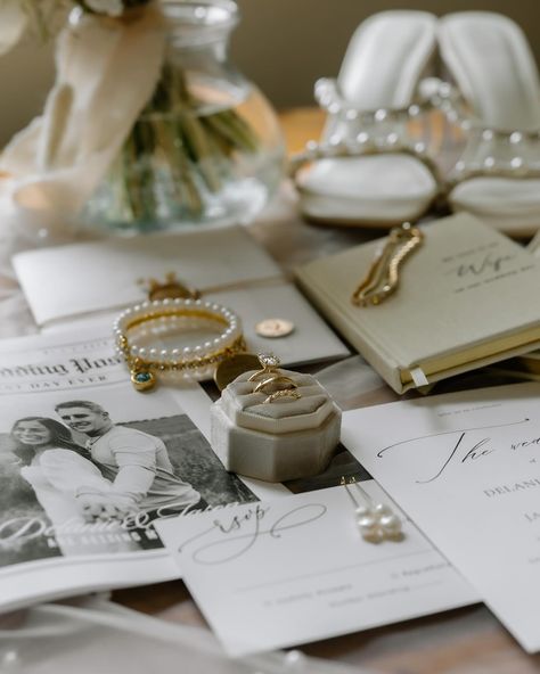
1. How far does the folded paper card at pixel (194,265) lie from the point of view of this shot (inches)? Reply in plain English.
35 in or so.
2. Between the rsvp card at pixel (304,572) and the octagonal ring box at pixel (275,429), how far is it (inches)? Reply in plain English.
I get 3 in.
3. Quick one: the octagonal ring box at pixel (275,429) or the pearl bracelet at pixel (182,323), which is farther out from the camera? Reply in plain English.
The farther one is the pearl bracelet.
